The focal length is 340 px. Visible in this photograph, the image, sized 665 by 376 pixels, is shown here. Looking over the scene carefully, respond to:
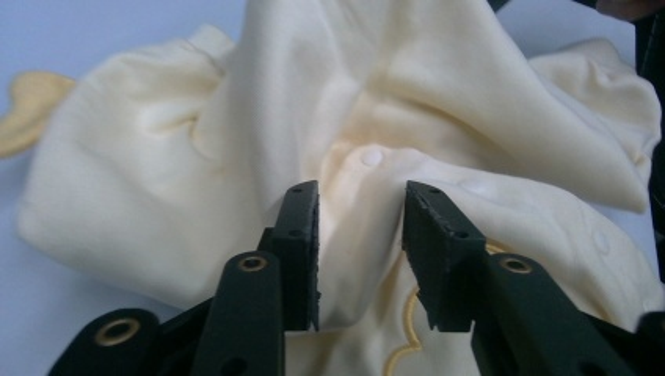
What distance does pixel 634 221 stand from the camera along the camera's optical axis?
8.20 inches

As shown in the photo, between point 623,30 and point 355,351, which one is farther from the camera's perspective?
point 623,30

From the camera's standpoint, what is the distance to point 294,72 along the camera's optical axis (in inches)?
4.72

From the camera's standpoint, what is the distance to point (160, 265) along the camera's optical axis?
0.351 ft

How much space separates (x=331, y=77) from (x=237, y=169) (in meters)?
0.055

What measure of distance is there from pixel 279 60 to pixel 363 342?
10.1 centimetres

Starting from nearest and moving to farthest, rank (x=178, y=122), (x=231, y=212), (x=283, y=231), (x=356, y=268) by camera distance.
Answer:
(x=283, y=231)
(x=356, y=268)
(x=231, y=212)
(x=178, y=122)

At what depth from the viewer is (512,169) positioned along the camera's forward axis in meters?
0.166

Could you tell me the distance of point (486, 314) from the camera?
0.227 ft

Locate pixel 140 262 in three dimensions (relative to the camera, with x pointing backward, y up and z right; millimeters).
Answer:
(-103, -23, -59)

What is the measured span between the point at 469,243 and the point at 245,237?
0.083 meters

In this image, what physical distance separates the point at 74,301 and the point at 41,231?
0.050m

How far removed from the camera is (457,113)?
154 millimetres

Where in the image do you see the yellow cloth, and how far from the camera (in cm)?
[438,101], 15.2 cm

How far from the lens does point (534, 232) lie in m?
0.123

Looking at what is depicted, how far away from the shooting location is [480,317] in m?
0.072

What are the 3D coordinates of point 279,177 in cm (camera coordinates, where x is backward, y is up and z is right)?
(-12.0, 0.4, -1.8)

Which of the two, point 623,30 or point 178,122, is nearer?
point 178,122
